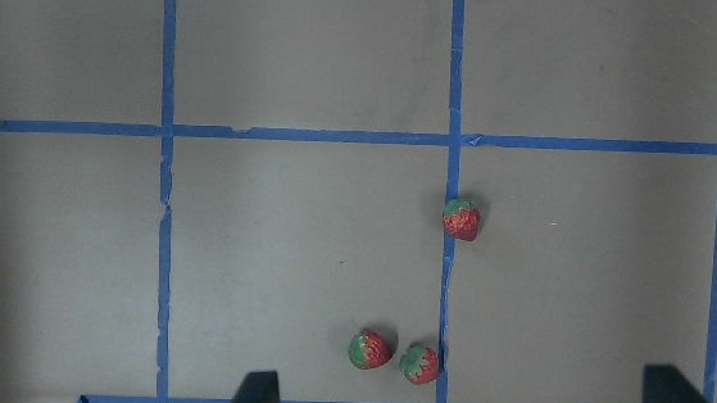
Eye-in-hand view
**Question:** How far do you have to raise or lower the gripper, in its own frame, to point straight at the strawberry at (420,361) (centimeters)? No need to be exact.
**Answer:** down 14

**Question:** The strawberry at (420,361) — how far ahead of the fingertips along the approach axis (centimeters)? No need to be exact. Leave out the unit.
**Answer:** 32

